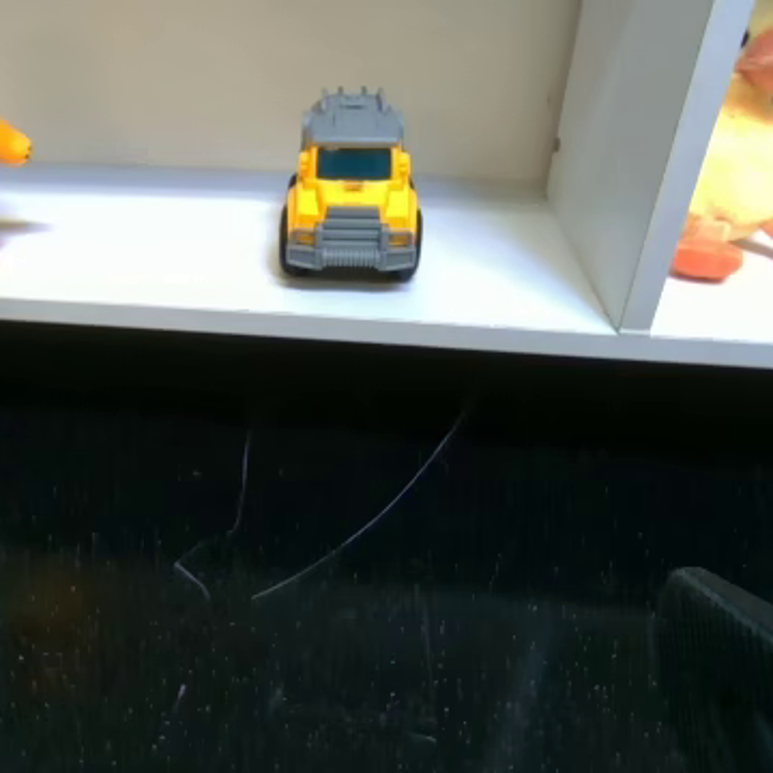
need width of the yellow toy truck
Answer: 5.3cm.
